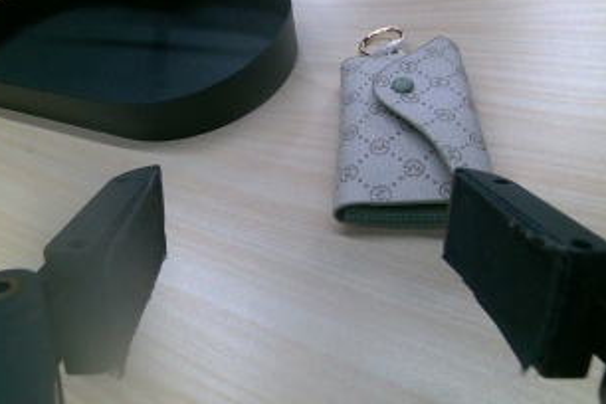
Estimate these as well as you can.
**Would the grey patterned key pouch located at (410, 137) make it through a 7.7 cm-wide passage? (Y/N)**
Y

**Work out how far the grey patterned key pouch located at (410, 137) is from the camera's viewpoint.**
About 18.9 cm

